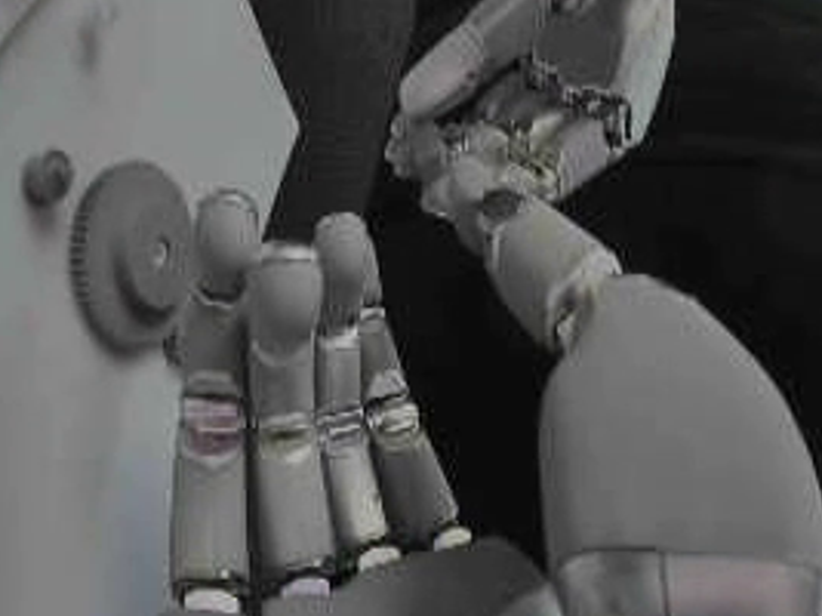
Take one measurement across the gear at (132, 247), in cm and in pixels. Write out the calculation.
Actual size ~ 6.0 cm
Opposite edges: (132, 161), (132, 352)
Apparent size = 352 - 161 = 191 px
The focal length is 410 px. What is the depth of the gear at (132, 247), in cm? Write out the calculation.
Distance from the camera = focal length * actual size / apparent size = 410 * 6.0 / 191 = 12.9 cm
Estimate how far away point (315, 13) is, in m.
0.288
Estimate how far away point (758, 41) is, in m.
0.974
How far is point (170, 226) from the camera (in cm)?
14.1
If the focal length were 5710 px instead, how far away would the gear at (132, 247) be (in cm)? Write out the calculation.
Distance from the camera = focal length * actual size / apparent size = 5710 * 6.0 / 191 = 179.4 cm
